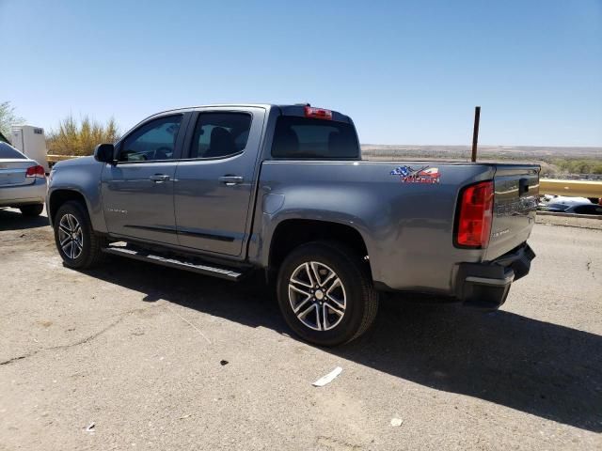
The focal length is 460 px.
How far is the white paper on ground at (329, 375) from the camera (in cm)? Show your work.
Opposite edges: (314, 386), (342, 368)
True size ≈ 23.1 cm
Apparent size = √((342 - 314)² + (386 - 368)²) = 33 px
Depth = focal length × true size / apparent size = 460 × 23.1 / 33 = 322.0 cm
